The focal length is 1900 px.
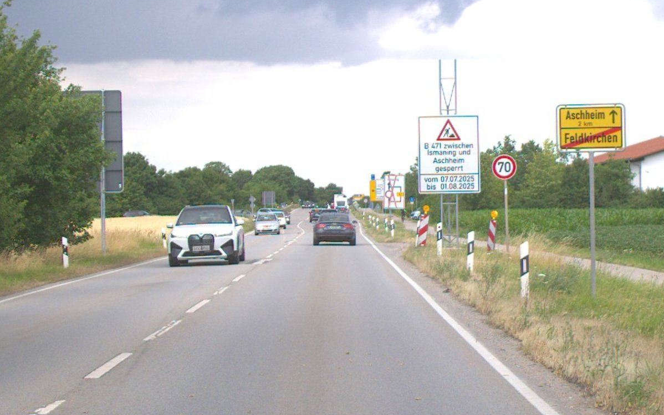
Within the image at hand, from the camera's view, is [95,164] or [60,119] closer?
[60,119]

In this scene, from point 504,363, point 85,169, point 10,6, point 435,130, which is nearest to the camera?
point 504,363

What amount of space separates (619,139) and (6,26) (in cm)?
2150

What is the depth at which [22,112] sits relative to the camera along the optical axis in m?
44.7

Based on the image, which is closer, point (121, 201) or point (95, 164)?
point (95, 164)

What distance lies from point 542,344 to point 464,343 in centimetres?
142

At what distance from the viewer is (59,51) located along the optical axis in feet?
148

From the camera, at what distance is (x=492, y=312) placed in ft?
91.1

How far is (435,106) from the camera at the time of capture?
6123 cm

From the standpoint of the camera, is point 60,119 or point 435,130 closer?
point 60,119

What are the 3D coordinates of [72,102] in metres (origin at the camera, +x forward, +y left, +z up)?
(53.56, 7.31, 2.94)

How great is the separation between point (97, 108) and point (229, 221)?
16.0 ft

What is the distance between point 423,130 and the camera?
61.4 meters

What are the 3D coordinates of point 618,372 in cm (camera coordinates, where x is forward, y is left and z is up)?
(1595, -241, -137)

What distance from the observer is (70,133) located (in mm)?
52827

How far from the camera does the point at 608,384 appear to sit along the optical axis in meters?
15.4

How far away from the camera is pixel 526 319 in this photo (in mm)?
24315

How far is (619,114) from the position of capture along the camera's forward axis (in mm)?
27037

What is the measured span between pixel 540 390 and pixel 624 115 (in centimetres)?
1139

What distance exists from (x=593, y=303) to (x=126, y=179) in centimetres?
4038

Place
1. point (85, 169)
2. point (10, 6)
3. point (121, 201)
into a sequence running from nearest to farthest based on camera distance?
point (10, 6), point (85, 169), point (121, 201)

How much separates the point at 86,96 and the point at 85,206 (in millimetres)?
3168

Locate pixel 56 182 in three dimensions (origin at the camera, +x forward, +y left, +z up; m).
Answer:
(52.68, 7.62, 0.69)
